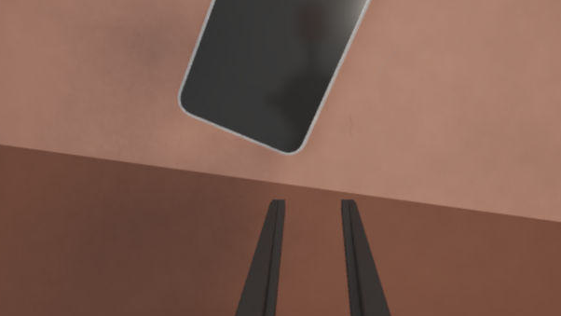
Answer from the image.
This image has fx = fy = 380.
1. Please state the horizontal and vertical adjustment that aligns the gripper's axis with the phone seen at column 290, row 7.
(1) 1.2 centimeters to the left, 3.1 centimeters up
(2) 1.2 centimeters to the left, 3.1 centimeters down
1
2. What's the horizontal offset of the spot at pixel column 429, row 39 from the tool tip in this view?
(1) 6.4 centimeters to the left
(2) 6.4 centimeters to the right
2
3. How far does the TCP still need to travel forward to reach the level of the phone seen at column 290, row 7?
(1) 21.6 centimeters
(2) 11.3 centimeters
2
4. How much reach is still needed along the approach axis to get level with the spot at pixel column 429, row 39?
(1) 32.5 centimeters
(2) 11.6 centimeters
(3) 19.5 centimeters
2
